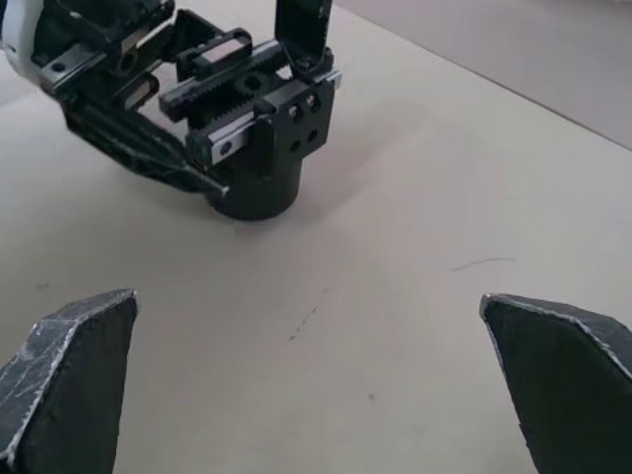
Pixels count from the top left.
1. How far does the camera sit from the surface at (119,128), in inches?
8.5in from the camera.
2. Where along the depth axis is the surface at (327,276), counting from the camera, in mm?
Its depth is about 225mm.
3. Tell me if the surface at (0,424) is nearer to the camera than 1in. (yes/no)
no
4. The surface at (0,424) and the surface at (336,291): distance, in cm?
I get 16.9cm.
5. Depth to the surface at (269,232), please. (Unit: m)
Its depth is about 0.237m.
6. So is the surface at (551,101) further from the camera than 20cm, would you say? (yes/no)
yes
